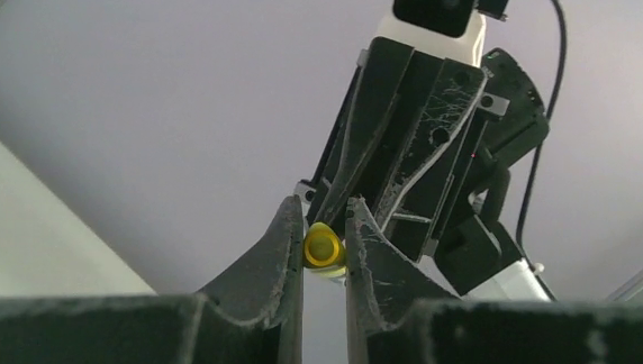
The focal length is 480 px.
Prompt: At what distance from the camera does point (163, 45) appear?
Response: That's 74.5 cm.

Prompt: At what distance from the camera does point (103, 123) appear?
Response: That's 78.9 cm.

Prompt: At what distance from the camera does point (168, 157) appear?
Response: That's 79.1 cm.

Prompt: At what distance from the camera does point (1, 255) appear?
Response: That's 62.0 cm.

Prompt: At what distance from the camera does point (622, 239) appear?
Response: That's 72.5 cm.

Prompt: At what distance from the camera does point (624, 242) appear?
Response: That's 72.5 cm.

